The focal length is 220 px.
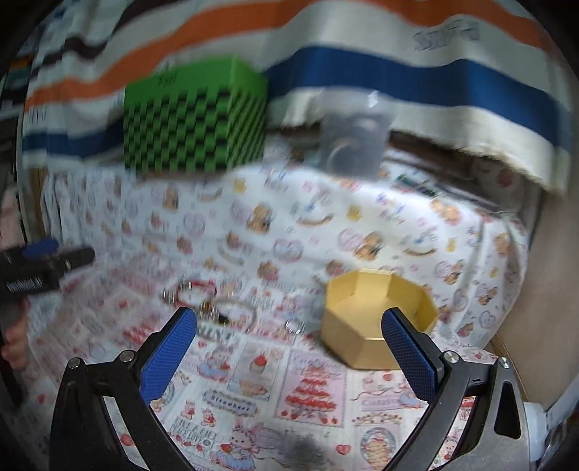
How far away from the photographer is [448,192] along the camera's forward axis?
233mm

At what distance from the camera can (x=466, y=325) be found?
0.260 m

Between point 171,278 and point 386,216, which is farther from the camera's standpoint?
point 171,278

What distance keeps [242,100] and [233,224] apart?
0.148 metres

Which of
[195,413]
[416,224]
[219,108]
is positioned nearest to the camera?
[195,413]

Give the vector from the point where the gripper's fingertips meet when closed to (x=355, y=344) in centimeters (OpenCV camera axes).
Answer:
(5.2, 4.5, 3.3)

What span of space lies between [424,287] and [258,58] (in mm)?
422

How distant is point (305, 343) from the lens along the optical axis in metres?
0.202

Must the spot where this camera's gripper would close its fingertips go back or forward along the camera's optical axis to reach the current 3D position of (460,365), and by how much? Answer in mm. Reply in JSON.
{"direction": "back", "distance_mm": 76}

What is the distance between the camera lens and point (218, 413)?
123 millimetres

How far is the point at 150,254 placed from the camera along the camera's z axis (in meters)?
0.305

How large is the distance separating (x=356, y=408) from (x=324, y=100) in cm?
29.9

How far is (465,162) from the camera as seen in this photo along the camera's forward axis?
0.939 feet

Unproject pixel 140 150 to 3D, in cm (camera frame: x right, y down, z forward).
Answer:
(-19.2, -12.1, 22.0)

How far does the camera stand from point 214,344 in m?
0.185

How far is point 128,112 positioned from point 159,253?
0.220 m

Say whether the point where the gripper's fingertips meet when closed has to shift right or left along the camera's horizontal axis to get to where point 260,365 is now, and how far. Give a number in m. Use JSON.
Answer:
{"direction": "left", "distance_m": 0.027}

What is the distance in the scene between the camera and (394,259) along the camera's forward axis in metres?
0.246

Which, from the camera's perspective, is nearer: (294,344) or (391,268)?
(294,344)

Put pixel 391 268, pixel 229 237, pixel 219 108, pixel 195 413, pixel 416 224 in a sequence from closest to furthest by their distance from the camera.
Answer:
pixel 195 413 → pixel 219 108 → pixel 416 224 → pixel 391 268 → pixel 229 237

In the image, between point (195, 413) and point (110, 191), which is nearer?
point (195, 413)

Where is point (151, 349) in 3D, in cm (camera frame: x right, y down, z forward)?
(-5.3, 4.0, 6.6)

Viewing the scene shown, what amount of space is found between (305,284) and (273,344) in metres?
0.103

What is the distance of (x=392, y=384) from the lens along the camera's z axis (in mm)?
150

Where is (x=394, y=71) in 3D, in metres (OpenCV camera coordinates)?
(0.144, -0.236, 0.209)

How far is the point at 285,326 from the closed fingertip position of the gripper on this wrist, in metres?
0.103

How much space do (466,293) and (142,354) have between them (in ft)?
1.070
